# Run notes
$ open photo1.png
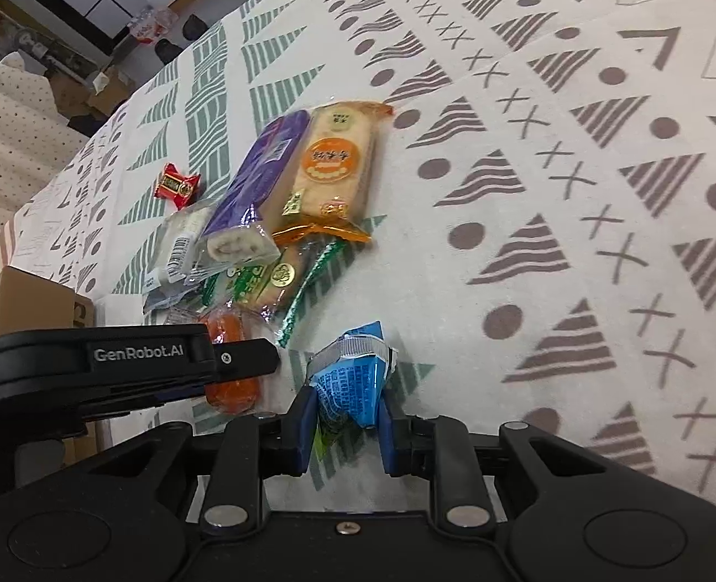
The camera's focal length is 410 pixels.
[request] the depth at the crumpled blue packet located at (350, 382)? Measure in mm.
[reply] It's roughly 132 millimeters from the lens.
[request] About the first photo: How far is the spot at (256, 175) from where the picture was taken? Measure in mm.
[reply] Around 220 millimeters.
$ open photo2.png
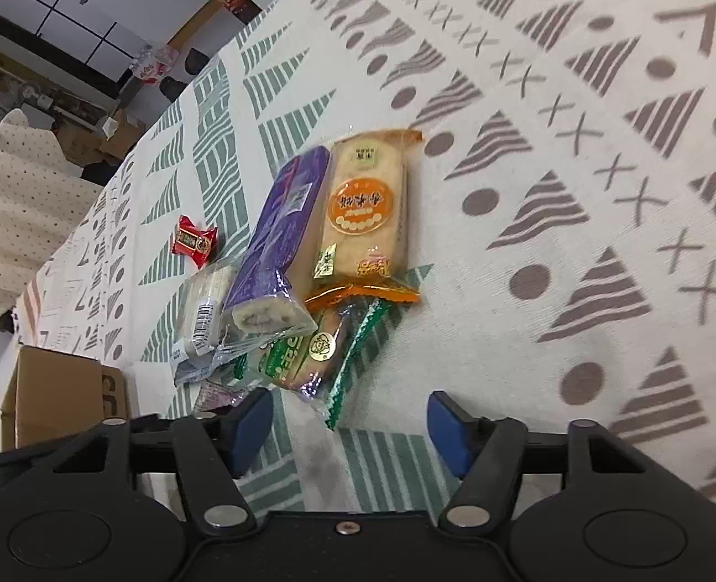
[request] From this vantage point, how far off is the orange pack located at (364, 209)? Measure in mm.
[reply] Estimated at 185 millimeters.
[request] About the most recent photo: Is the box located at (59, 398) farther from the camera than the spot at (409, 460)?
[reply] Yes
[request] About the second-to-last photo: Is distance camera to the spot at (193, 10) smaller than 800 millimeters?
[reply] No
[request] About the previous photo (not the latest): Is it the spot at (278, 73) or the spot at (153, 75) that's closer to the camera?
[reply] The spot at (278, 73) is closer.
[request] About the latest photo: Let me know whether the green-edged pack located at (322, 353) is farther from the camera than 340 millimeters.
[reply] No
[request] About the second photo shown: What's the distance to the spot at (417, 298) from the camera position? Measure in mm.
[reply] Estimated at 176 millimeters.
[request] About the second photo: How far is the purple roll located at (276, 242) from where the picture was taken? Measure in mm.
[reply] Maybe 195 millimeters.
